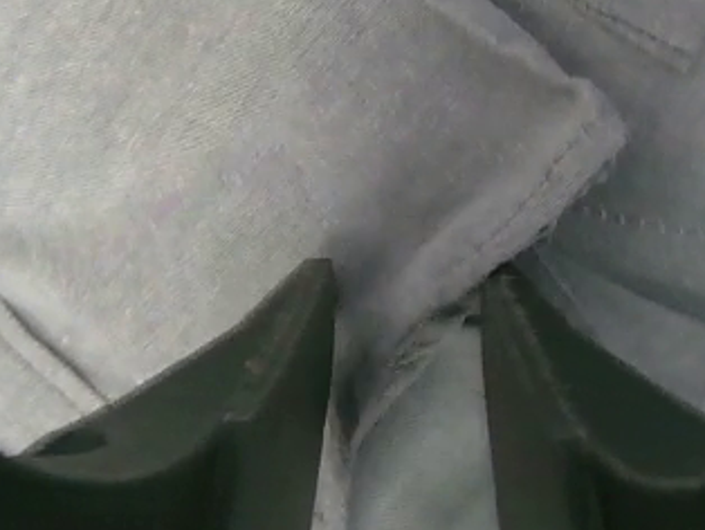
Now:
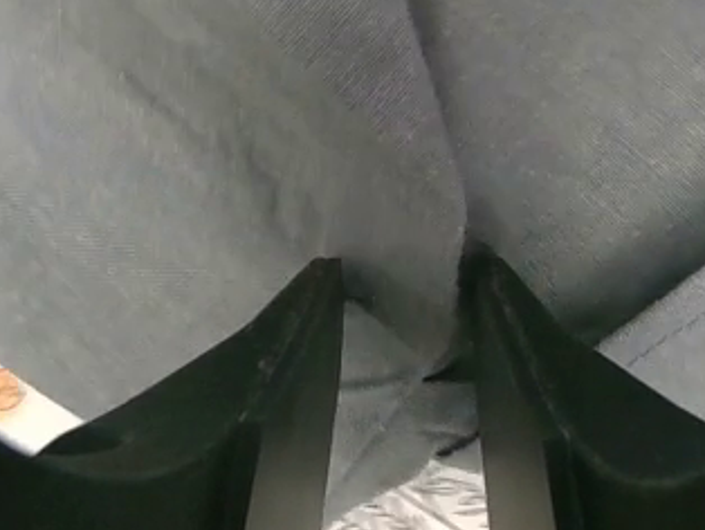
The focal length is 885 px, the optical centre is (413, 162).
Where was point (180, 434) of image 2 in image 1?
on the gripper
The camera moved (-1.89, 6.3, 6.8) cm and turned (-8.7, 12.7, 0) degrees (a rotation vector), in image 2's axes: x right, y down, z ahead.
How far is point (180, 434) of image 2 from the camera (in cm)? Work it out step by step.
Same point in image 1: it moves with the camera, so can't triangulate
Depth ≈ 7.6 cm
